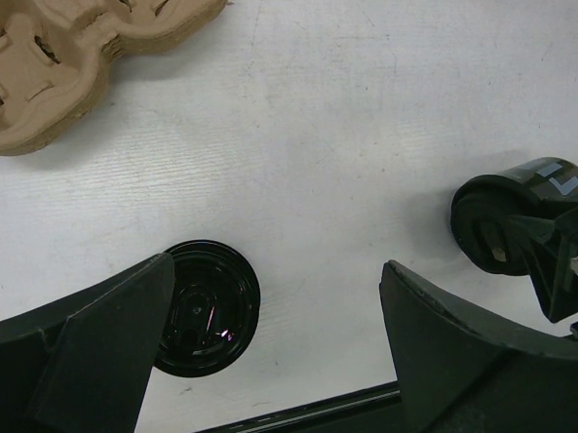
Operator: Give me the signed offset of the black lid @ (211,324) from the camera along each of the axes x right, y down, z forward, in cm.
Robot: (-5.7, 7.6, 28.4)
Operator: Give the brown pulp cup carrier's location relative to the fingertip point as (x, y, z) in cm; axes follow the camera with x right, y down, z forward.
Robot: (-14.7, -13.5, 9.3)
